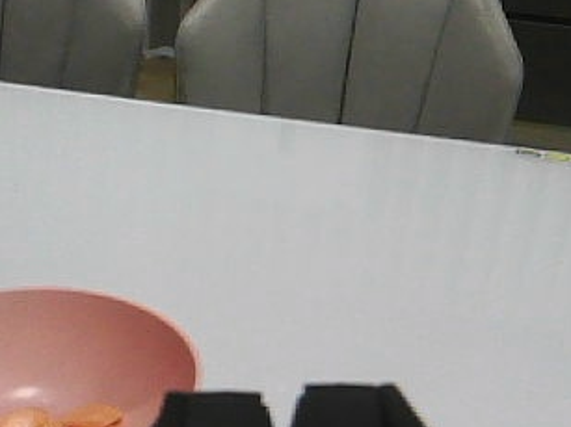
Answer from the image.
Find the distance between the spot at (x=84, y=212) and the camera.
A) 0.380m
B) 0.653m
B
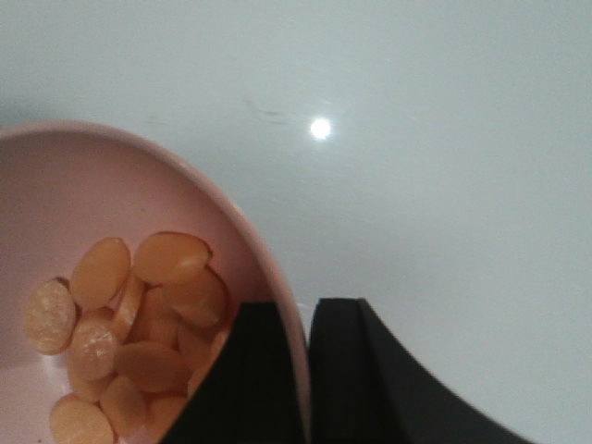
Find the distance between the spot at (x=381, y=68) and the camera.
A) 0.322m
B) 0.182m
A
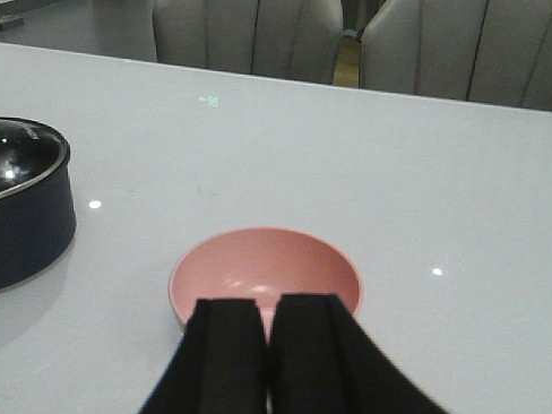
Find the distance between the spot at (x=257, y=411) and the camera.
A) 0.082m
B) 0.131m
A
